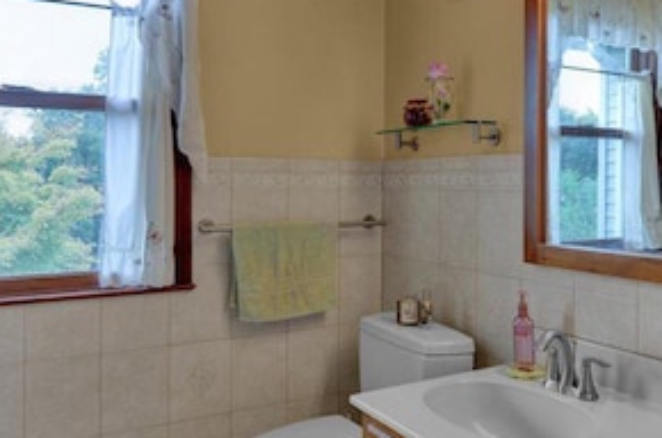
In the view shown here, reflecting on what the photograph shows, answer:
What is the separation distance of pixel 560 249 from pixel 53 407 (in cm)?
160

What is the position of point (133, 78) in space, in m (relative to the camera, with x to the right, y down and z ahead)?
(-0.62, -0.45, 2.21)

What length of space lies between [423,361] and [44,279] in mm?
1209

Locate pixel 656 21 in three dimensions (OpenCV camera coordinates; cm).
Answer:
(77, -47, 148)

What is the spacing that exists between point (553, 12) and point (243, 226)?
49.6 inches

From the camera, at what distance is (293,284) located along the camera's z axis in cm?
242

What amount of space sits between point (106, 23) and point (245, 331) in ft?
3.70

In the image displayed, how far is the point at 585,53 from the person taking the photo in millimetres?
1663

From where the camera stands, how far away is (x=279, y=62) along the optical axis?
8.07 ft

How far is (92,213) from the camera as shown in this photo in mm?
2269

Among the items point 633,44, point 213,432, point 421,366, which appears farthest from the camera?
point 213,432

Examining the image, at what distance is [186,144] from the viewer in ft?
7.42

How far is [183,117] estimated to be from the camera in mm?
2247

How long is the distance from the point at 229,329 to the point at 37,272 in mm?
628

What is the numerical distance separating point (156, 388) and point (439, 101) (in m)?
1.33

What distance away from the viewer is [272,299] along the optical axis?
2.38m

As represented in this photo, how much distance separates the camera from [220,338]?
2412 mm

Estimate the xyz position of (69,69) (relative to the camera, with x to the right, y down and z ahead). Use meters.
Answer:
(-0.80, -0.47, 2.20)

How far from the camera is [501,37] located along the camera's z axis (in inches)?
77.1

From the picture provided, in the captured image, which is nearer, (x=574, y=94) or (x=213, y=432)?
(x=574, y=94)

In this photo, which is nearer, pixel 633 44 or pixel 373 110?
pixel 633 44

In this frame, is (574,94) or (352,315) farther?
(352,315)

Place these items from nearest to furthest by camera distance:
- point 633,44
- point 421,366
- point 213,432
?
point 633,44 → point 421,366 → point 213,432
